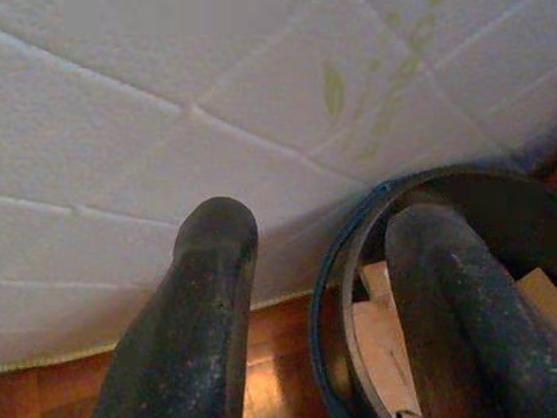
Query: Can you tell if the spot at column 477, row 176 is closer to the camera than the spot at column 416, row 88? (Y/N)
Result: N.
Query: What is the depth value of the spot at column 416, row 229 (cm)? Roughly is fine.
Result: 9
Query: Estimate how far from the lens the spot at column 235, row 303 is. Use cm. Roughly is fine.
Result: 7
Query: Say the depth of the spot at column 417, row 187. Use cm. Roughly is fine.
Result: 42
Query: Of the spot at column 381, row 323 and the spot at column 121, row 156, which is a longer way from the camera?
Result: spot at column 381, row 323
Query: I'm wondering how far the spot at column 381, row 323 is from the spot at column 121, row 156. Use cm. Roughly is fine.
Result: 33
